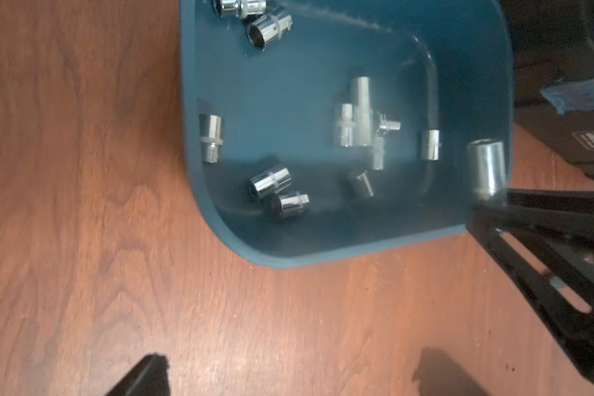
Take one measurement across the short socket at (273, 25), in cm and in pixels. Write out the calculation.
Real span ≈ 3.2 cm
Edges: (249, 40), (290, 15)
Apparent span = √((290 − 249)² + (40 − 15)²) = 48 px
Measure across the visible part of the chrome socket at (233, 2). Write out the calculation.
Real span ≈ 3.3 cm
Edges: (212, 4), (266, 0)
Apparent span = √((266 − 212)² + (4 − 0)²) = 54 px
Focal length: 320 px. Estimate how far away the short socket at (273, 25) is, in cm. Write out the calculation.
Depth = focal length × real span / apparent span = 320 × 3.2 / 48 = 21.3 cm
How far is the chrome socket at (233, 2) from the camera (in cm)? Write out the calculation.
Depth = focal length × real span / apparent span = 320 × 3.3 / 54 = 19.6 cm
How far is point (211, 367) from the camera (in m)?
0.206
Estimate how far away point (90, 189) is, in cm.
17.2
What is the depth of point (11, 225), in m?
0.156
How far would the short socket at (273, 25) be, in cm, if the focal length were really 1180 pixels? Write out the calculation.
Depth = focal length × real span / apparent span = 1180 × 3.2 / 48 = 78.7 cm
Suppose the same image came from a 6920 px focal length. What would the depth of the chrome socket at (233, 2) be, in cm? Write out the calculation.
Depth = focal length × real span / apparent span = 6920 × 3.3 / 54 = 422.9 cm
